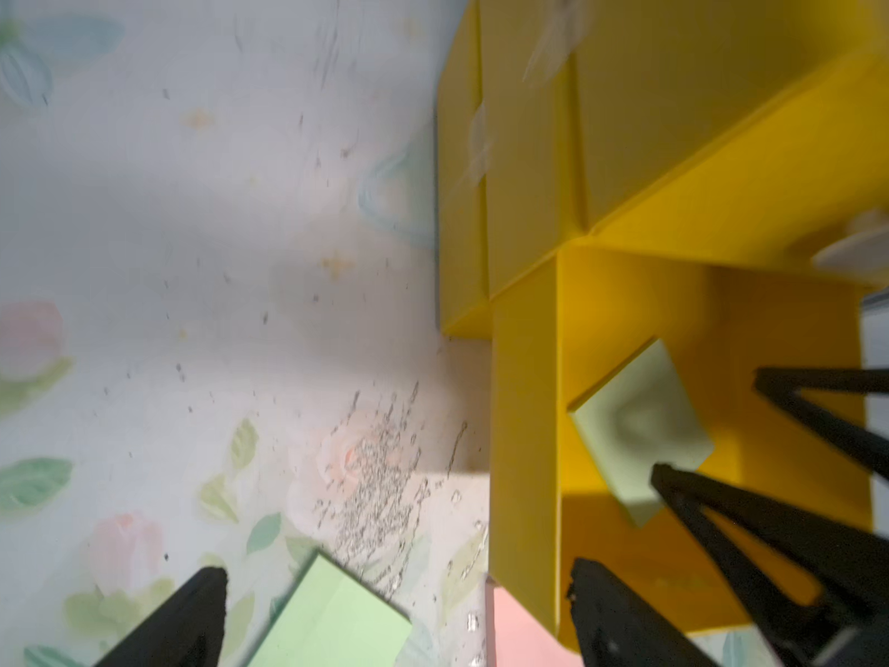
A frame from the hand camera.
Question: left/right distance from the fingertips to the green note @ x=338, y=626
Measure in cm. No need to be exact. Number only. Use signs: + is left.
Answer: +4

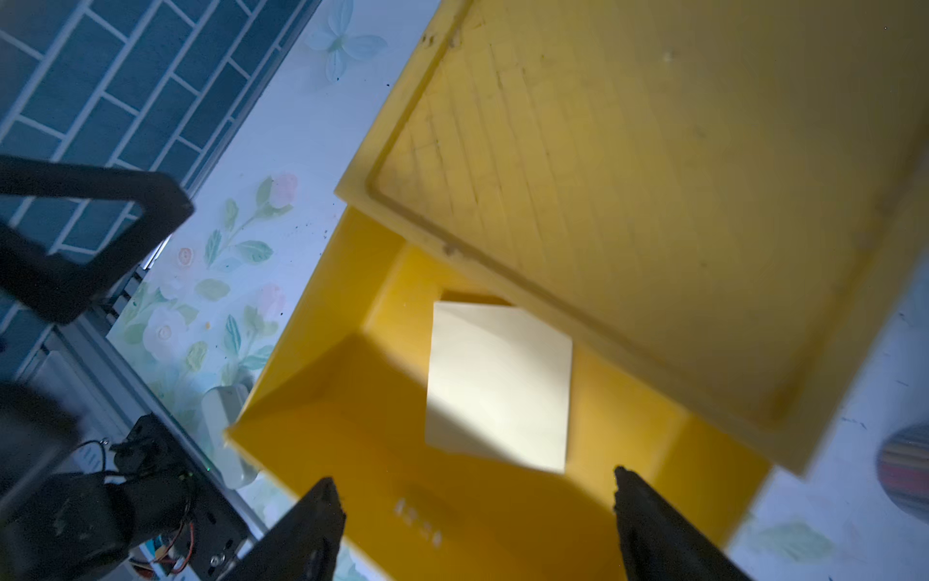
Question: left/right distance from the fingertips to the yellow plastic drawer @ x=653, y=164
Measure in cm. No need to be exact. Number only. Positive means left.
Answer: -6

